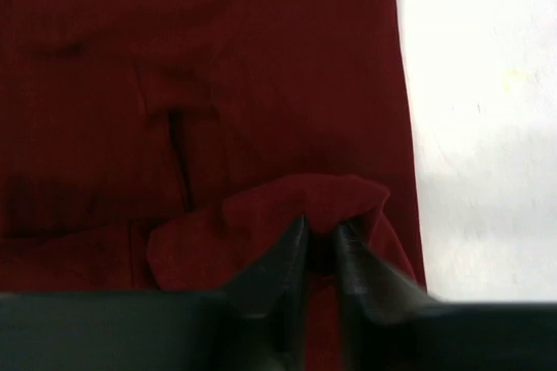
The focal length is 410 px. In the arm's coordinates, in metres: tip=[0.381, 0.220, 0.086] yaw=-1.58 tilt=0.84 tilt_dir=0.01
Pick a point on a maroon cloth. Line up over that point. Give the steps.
Maroon cloth: at (196, 87)
Where the gripper would land: (320, 225)
Gap right in the picture ~ -0.067 m
Gap up in the picture ~ 0.062 m
Picture right, in the arm's axes = (cos(yaw), sin(yaw)) = (cos(-1.58), sin(-1.58)) = (-0.009, -1.000)
Picture up, in the arm's axes = (-sin(yaw), cos(yaw)) = (1.000, -0.009)
Move = gap right * picture right + gap up * picture up = -0.067 * (-0.009, -1.000) + 0.062 * (1.000, -0.009) = (0.063, 0.066) m
Goal = tip + move = (0.381, 0.220) + (0.063, 0.066) = (0.444, 0.286) m
Length of the move = sqrt(0.063**2 + 0.066**2) = 0.091 m
Lined up before moving (within 0.02 m)? 0.091 >= 0.02, so no
